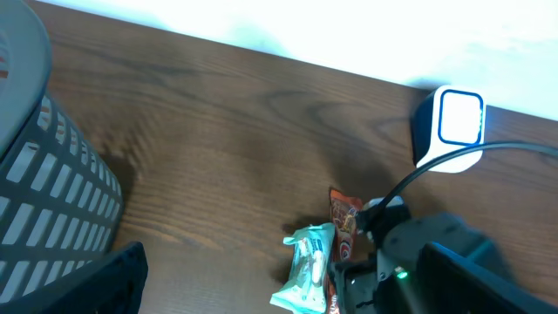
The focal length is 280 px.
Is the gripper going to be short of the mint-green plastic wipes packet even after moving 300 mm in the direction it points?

no

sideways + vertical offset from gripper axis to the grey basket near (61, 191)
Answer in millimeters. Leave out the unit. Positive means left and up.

(176, -52)

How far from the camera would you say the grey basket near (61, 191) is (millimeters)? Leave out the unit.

226

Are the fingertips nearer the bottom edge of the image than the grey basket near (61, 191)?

yes

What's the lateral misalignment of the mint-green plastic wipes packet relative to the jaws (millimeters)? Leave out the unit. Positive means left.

-25

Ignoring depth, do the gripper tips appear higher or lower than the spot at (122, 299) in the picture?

higher

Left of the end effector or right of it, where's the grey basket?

left

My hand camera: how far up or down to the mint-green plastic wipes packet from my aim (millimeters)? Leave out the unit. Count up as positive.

-234

